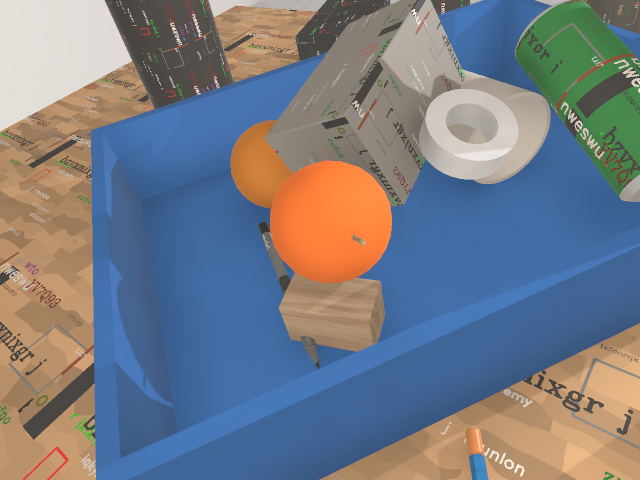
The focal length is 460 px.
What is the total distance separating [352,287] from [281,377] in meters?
0.066

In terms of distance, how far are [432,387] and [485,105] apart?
0.582 feet

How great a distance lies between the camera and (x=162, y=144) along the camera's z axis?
1.304 ft

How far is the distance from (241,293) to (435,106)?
176 mm

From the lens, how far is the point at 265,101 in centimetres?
40.8

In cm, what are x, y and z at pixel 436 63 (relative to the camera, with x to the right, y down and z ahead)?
(8.0, -12.1, 31.8)

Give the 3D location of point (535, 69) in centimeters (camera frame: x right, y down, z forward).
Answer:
(14.6, -11.5, 31.3)

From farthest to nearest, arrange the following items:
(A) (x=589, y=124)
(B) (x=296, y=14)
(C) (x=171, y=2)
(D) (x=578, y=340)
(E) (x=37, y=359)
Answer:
(B) (x=296, y=14)
(C) (x=171, y=2)
(E) (x=37, y=359)
(A) (x=589, y=124)
(D) (x=578, y=340)

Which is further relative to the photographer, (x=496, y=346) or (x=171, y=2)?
(x=171, y=2)

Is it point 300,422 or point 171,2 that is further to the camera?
point 171,2

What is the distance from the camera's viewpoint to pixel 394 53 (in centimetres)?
28.2

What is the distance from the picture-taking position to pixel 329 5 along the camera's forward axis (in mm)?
538

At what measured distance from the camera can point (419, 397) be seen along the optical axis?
211 mm

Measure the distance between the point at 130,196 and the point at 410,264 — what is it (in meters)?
0.234

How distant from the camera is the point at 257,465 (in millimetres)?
193

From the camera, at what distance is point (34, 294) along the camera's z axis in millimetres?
358

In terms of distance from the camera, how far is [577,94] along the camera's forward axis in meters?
0.286
